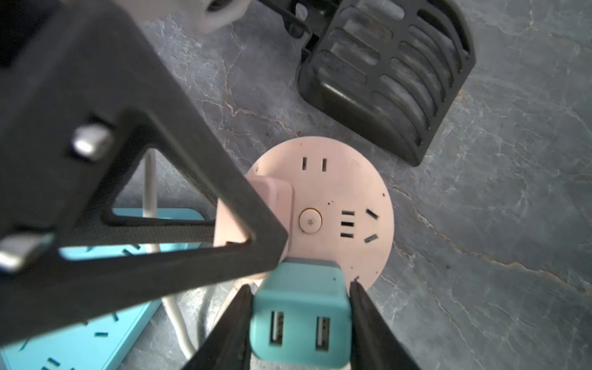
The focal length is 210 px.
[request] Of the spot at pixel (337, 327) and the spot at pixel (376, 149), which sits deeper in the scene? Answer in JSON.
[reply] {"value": "spot at pixel (376, 149)"}
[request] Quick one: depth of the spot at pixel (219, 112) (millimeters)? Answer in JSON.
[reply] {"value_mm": 174}
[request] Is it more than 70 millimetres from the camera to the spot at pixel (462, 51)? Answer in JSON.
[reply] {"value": true}
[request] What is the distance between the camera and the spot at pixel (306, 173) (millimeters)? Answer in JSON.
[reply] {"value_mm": 124}
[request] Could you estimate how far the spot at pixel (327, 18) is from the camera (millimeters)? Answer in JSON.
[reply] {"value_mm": 150}
